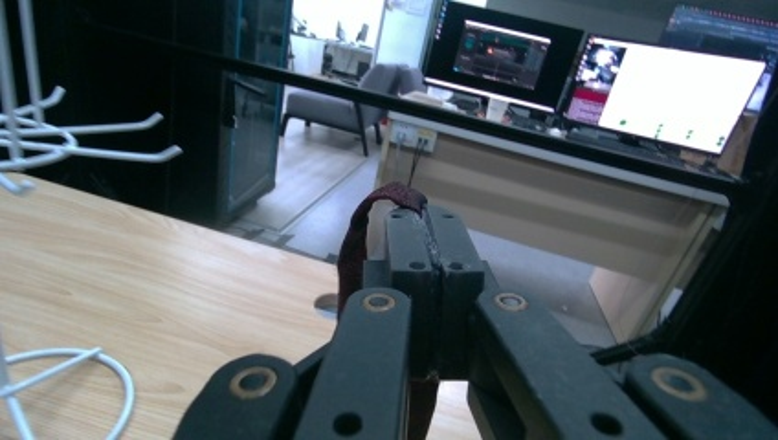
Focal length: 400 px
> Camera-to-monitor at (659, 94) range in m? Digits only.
1.54
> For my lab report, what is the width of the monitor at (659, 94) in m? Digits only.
0.33
